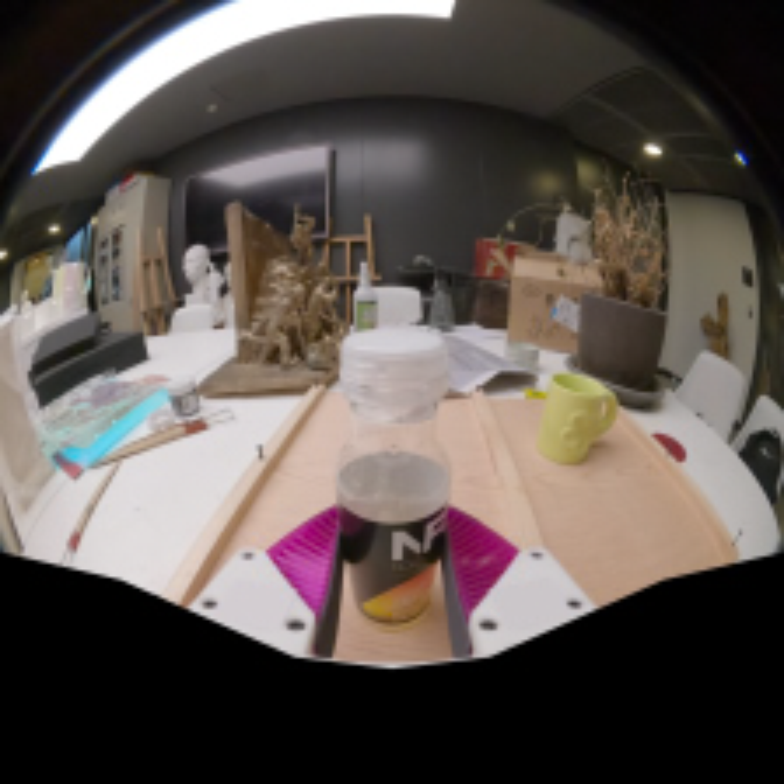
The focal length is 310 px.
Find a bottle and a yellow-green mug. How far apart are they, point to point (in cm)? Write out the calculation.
Bottle: at (393, 470), depth: about 10.3 cm
Yellow-green mug: at (579, 411), depth: about 30.5 cm
Difference across the image: about 21.3 cm
Depth difference = 30.5 - 10.3 = 20.2 cm
Distance = sqrt(difference across the image^2 + depth difference^2) = sqrt(21.3^2 + 20.2^2) = 29.4 cm
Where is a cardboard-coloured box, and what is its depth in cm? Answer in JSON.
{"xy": [544, 288], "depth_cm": 78.3}
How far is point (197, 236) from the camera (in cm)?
211.0
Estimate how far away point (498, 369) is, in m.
0.599
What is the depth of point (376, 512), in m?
0.106
